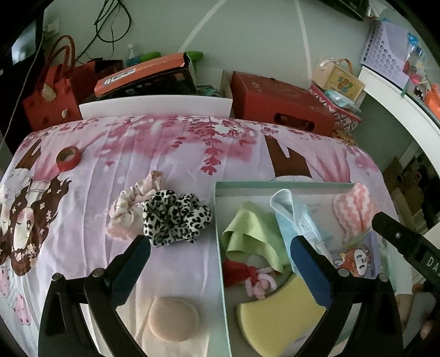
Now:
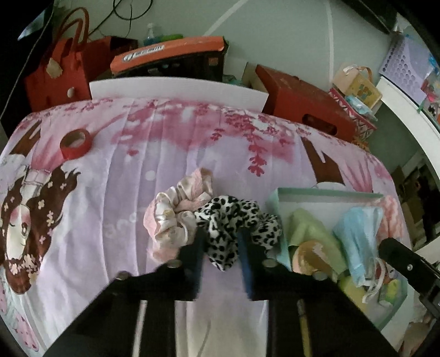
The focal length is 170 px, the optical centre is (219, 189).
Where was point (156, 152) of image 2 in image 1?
[127, 162]
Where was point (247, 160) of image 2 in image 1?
[201, 162]
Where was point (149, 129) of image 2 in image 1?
[123, 143]
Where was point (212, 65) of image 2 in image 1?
[180, 80]
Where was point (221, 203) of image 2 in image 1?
[161, 196]
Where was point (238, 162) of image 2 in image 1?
[192, 164]
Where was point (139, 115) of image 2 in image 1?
[118, 132]
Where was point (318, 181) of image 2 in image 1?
[276, 175]
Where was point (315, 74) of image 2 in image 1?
[293, 73]
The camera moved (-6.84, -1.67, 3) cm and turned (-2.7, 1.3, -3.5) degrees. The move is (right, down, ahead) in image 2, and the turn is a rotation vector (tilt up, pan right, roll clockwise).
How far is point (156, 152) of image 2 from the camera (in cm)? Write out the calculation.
In image 1: (127, 162)
Lens distortion: too large to triangulate
Estimated depth ≈ 20.2 cm
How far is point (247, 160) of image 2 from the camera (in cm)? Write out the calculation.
In image 1: (201, 162)
Lens distortion: small
With the camera's turn undone = (201, 162) rotated by (2.7, -1.3, 3.5) degrees = (199, 152)
Parallax in x = 199 - 247 = -48 px
Pixels from centre = 199 - 219 = -20 px
Depth = (focal length × move right - pixels from centre × move ahead) / parallax = (170 × (-6.84) - (-20) × 3) / (-48) = (-1162.8 - (-60)) / (-48) = -1102.8 / (-48) = 23.0 cm
